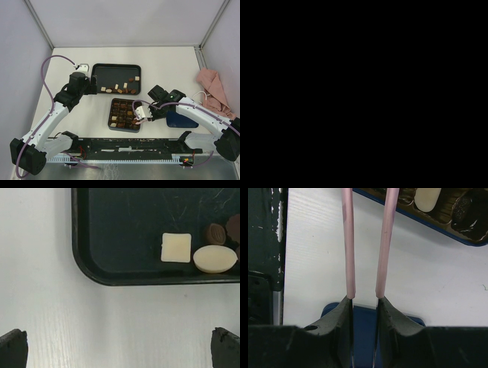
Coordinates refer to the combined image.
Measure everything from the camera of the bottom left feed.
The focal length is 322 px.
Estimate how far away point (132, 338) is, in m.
0.314
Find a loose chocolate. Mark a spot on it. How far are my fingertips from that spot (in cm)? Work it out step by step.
Where the fingertips would meet: at (118, 334), depth ~ 14.9 cm
Loose chocolate: at (214, 259), depth ~ 30.4 cm
Forward = object depth - fingertip depth = 30.4 - 14.9 = 15.5 cm
Right of the fingertips ~ 8.9 cm
Down from the fingertips ~ -5.2 cm
Straight-line distance = sqrt(forward**2 + right**2 + down**2) = sqrt(15.5**2 + 8.9**2 + (-5.2)**2) = 18.6 cm
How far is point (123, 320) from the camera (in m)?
0.315
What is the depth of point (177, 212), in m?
0.323
